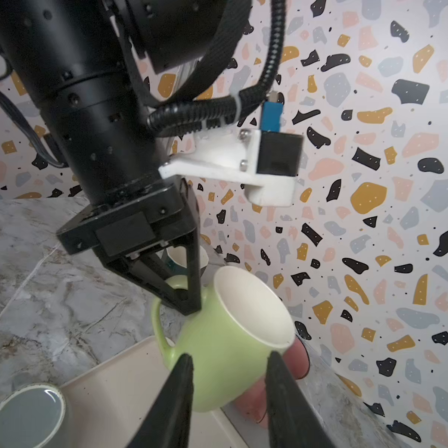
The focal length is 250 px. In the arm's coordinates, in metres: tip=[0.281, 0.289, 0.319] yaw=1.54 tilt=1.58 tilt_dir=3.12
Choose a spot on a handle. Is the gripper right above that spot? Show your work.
Handle: pixel (177, 282)
Where the gripper would land: below the picture
Error right in the picture ≈ -0.019 m
Error up in the picture ≈ 0.096 m
Picture right, in the arm's axes = (cos(yaw), sin(yaw)) = (cos(1.54), sin(1.54)) = (0.031, 1.000)
Picture up, in the arm's axes = (-sin(yaw), cos(yaw)) = (-1.000, 0.031)
Move = error right × picture right + error up × picture up = -0.019 × (0.031, 1.000) + 0.096 × (-1.000, 0.031) = (-0.097, -0.016) m
New position = tip + move = (0.281, 0.289) + (-0.097, -0.016) = (0.184, 0.273) m
Length of the move = √((-0.097)² + (-0.016)²) = 0.098 m
Lined up (within 0.02 m)? 0.098 ≥ 0.02, so no
